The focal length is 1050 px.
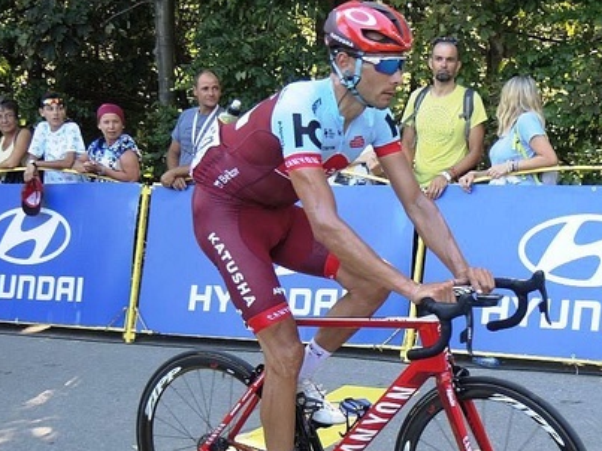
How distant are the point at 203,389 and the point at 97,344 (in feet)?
13.5

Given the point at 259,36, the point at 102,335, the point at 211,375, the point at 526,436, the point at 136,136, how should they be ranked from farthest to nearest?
the point at 136,136, the point at 259,36, the point at 102,335, the point at 211,375, the point at 526,436

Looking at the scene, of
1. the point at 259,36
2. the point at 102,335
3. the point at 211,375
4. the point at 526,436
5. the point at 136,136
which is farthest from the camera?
the point at 136,136

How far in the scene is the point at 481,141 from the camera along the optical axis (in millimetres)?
7675

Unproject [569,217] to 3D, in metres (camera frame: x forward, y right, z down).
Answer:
(6.78, 1.77, -0.05)

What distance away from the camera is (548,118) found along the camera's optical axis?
971cm

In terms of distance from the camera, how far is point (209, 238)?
4.06m

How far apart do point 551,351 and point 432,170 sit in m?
1.70

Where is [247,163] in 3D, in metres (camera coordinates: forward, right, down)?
(3.96, -0.20, -0.23)

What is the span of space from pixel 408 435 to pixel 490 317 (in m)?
3.44

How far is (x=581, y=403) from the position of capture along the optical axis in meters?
6.01

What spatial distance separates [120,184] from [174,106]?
3842 mm

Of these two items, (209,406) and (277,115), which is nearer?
(277,115)

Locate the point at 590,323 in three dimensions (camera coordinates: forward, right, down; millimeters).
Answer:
(6637, 1870, 632)

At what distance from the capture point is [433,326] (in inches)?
140

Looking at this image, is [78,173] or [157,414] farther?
[78,173]

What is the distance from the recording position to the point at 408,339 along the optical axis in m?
7.29

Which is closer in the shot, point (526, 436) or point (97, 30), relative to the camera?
point (526, 436)

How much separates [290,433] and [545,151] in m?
4.01

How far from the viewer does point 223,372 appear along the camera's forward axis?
4211 mm

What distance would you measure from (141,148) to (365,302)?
10.3 metres

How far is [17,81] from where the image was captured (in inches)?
556

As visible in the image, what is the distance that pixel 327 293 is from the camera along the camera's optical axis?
7.57m
